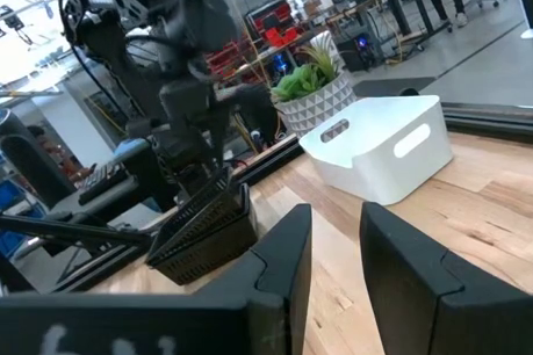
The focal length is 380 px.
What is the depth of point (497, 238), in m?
0.333
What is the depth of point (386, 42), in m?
4.233
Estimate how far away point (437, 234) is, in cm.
37.7
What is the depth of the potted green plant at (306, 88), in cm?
73.4
